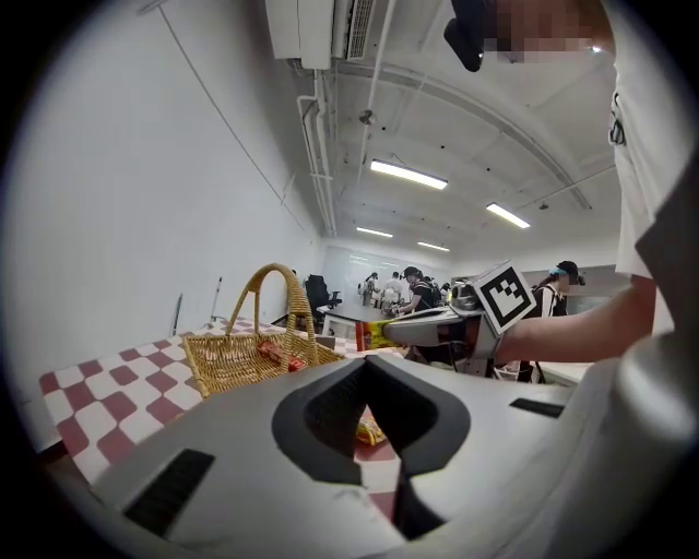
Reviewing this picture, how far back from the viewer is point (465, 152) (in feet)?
6.964

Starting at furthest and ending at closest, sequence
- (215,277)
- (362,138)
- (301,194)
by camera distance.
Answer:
1. (301,194)
2. (362,138)
3. (215,277)

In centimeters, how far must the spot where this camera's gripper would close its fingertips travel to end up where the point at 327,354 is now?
18.0

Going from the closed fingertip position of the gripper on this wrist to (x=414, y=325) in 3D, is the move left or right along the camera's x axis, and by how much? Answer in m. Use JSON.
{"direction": "right", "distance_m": 0.057}

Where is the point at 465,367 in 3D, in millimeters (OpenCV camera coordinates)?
(130, 116, 170)

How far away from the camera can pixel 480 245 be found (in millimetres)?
4756

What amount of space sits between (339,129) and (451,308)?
10.946 feet

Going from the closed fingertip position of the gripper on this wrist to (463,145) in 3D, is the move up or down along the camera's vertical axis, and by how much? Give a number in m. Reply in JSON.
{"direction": "up", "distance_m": 2.169}

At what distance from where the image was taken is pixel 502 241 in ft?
13.192

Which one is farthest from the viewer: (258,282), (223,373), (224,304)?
(224,304)

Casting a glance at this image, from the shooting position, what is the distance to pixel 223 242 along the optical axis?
126.5 cm

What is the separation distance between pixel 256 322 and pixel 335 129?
272.6 cm

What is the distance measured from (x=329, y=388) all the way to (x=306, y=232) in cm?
416.2

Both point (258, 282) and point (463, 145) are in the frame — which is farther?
point (463, 145)

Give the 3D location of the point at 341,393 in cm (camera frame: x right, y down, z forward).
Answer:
(-1.1, 6.3, 7.6)

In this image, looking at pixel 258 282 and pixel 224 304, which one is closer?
pixel 258 282

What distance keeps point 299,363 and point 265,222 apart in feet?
7.452

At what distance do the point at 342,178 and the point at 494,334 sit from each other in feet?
14.317

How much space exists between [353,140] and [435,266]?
4.264 metres

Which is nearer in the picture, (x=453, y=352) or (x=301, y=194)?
(x=453, y=352)

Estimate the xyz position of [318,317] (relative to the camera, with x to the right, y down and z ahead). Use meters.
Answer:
(-0.913, 0.893, 3.344)

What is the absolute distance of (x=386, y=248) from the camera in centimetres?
520.2

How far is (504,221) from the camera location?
3.489 m

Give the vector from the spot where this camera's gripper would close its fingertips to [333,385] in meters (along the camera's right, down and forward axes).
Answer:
(-0.022, 0.000, -0.040)

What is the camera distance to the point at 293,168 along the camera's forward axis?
7.570 feet

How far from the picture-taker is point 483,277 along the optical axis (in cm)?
16.1

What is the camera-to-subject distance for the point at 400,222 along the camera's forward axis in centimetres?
512.0
